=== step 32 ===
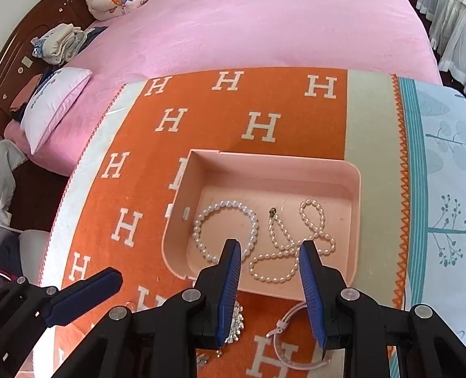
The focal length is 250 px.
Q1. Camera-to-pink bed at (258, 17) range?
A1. 27.3 inches.

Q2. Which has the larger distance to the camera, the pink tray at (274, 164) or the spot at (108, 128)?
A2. The spot at (108, 128).

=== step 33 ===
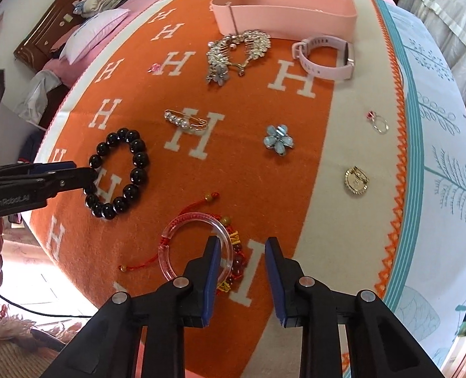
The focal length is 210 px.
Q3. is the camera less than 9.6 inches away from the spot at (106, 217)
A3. Yes.

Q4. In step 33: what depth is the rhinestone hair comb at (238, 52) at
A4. 7.7 inches.

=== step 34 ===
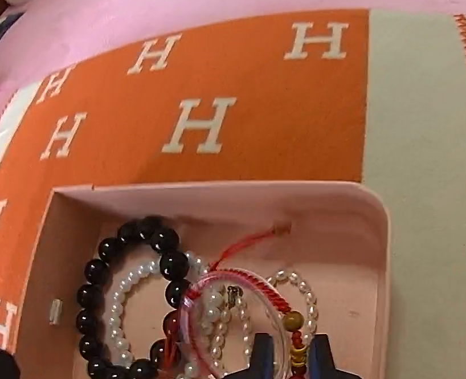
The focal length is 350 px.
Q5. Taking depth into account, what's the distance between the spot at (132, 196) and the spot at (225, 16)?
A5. 18.4 inches.

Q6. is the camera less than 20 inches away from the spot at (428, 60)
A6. Yes.

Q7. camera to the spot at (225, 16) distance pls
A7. 21.1 inches.

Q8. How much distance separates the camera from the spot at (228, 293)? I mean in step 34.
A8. 6.4 inches.

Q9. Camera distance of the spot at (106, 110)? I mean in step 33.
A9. 8.6 inches.

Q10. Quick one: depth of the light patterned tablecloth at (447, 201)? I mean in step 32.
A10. 7.9 inches.

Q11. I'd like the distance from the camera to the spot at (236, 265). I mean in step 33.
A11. 5.2 inches.

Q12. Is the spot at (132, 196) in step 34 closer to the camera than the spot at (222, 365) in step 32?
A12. Yes.

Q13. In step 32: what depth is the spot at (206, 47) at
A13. 26.8 inches.

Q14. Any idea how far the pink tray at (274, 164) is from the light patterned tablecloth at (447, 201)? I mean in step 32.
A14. 8.2 inches.

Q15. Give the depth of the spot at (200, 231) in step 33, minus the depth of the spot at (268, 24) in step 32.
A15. -20.0 inches.

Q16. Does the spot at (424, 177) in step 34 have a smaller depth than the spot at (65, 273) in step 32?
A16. Yes.

